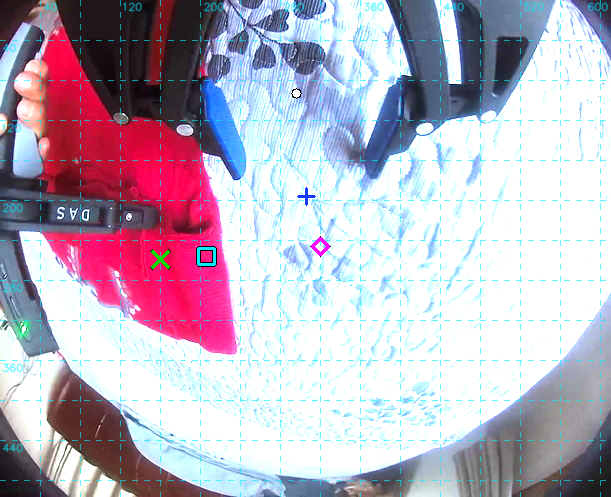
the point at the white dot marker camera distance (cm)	11.7
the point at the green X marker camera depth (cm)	18.0
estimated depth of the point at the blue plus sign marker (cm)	14.6
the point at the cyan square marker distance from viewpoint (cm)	16.1
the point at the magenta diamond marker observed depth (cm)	16.1
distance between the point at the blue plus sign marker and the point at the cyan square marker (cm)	8.4
